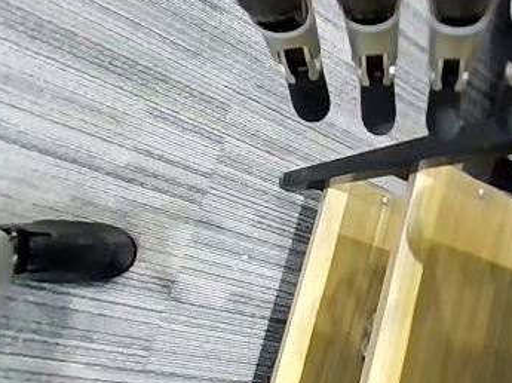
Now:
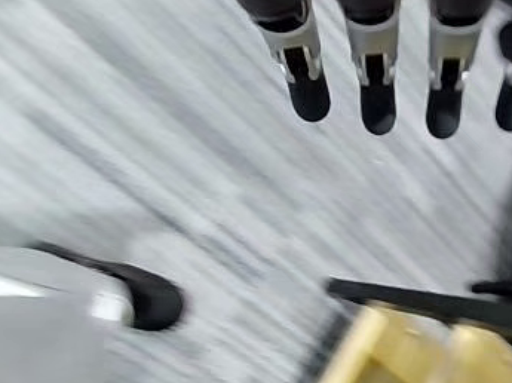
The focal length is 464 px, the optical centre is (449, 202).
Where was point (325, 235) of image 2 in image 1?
[262, 129]
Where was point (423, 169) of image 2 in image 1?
hidden
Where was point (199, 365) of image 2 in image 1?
[174, 298]
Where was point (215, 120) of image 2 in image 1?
[74, 27]
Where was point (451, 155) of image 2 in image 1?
out of view
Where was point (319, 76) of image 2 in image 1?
on the gripper
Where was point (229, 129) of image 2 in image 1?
[95, 34]
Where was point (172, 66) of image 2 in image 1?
out of view
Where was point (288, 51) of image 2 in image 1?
on the gripper
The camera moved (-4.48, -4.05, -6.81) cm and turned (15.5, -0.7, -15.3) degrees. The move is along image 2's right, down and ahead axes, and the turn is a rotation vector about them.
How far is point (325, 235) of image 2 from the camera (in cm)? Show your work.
Match in image 1: (262, 129)
Lens distortion: small
Corrected for the turn = (262, 129) rotated by (-15.5, 0.7, 15.3) degrees = (281, 209)
Disparity in x = 281 - 325 = -44 px
Pixels from centre = 281 - 449 = -168 px
Depth = (focal length * move right - pixels from centre * move ahead) / disparity = (464 * (-4.48) - (-168) * (-6.81)) / (-44) = (-2078.72 - 1144.08) / (-44) = -3222.8 / (-44) = 73.2 cm
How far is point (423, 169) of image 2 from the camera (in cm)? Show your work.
Match in image 1: hidden, so can't triangulate
Depth: about 84.8 cm
